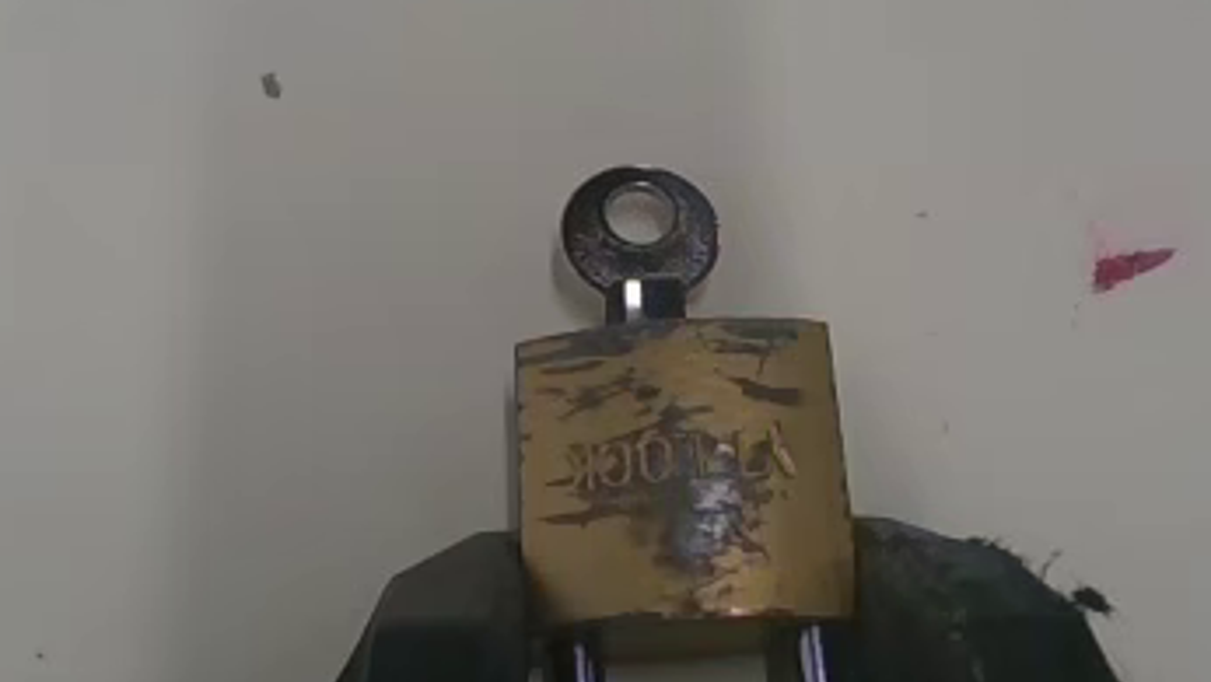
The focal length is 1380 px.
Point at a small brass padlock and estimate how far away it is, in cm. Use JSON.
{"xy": [687, 522], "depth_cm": 9.2}
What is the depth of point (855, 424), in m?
0.108
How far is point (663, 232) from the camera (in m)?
0.117
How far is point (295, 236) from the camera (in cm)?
11.5
